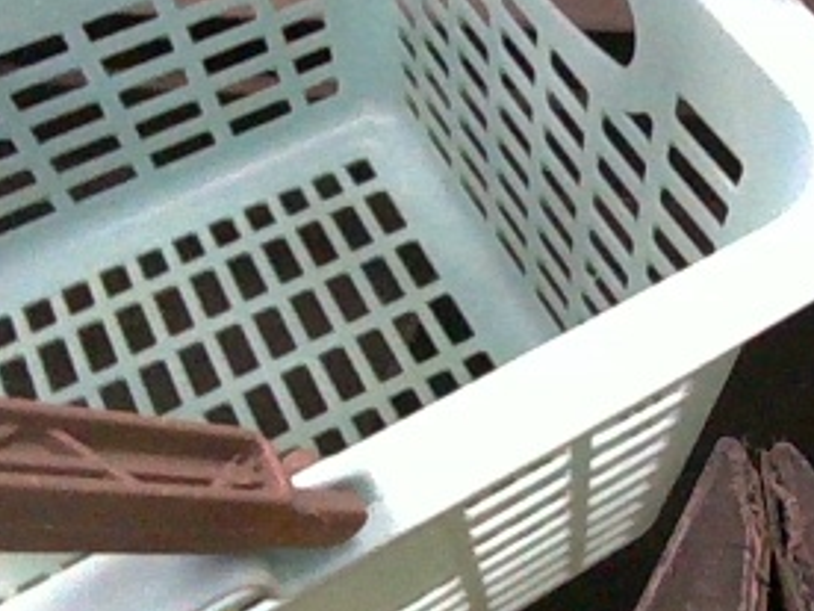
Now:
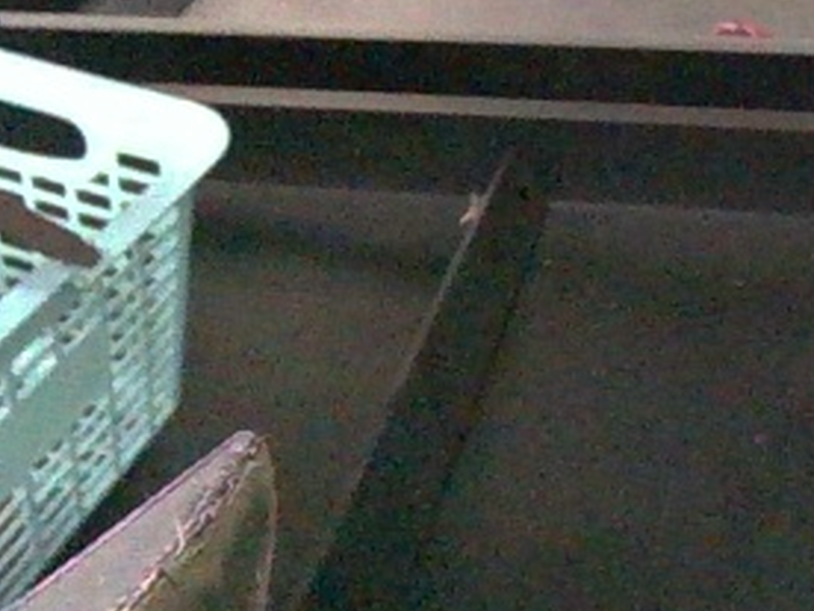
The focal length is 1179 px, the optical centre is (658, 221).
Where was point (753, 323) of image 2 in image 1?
hidden
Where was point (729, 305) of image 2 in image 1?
hidden
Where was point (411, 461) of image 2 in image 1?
hidden
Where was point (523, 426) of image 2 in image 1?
hidden
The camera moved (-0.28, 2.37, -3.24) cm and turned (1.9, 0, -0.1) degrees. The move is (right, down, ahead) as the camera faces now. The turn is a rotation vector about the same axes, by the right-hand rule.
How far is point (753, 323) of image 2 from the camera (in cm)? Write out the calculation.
Match in image 1: hidden, so can't triangulate
Estimated depth ~ 75.7 cm
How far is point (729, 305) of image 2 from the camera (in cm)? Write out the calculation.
Match in image 1: hidden, so can't triangulate
Estimated depth ~ 77.2 cm
